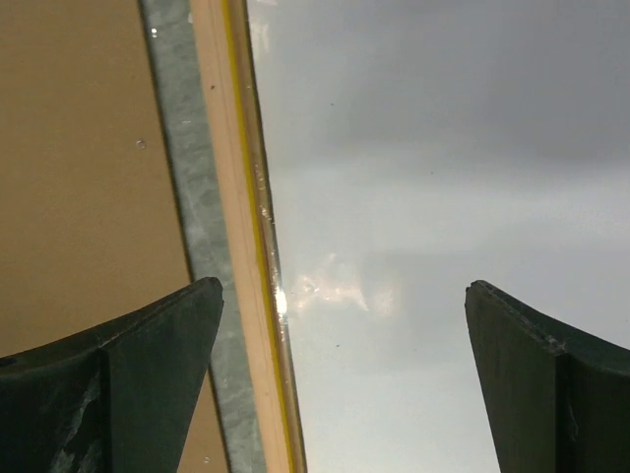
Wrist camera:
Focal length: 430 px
| L/R offset to the brown backing board located at (61, 248) | Left 0.173 meters. |
| axial distance tip to the brown backing board located at (61, 248) | 0.074 meters. |
